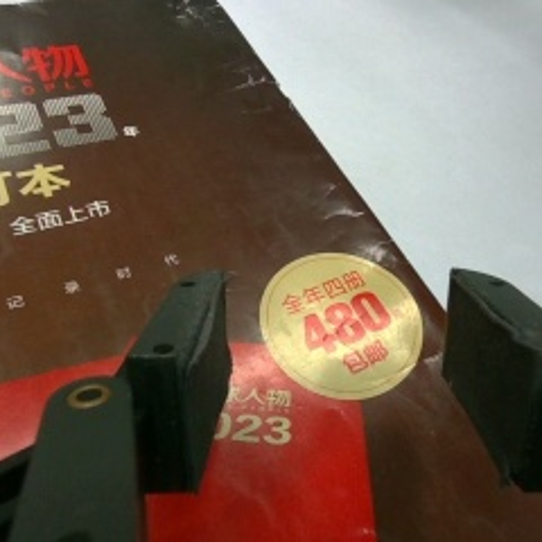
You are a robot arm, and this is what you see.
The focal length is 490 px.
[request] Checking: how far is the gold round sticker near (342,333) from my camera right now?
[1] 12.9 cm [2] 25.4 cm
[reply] 1
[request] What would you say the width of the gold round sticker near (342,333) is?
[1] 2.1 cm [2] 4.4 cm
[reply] 2
